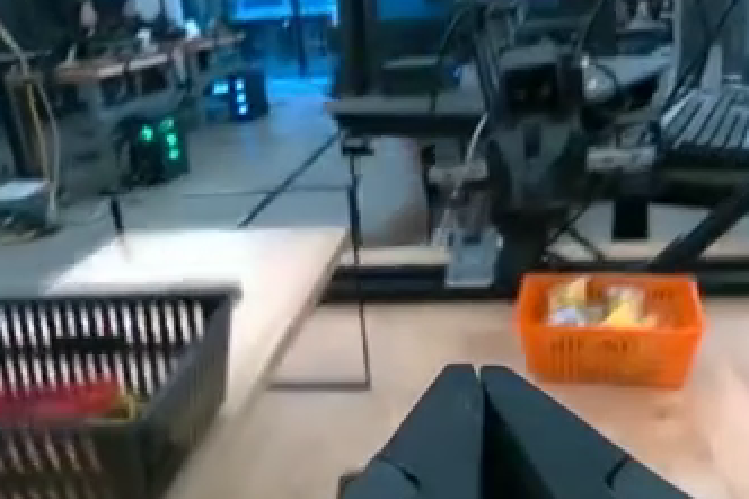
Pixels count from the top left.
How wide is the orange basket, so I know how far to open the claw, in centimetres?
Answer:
14.7 centimeters.
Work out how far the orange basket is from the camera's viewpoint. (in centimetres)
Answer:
61.0 centimeters.
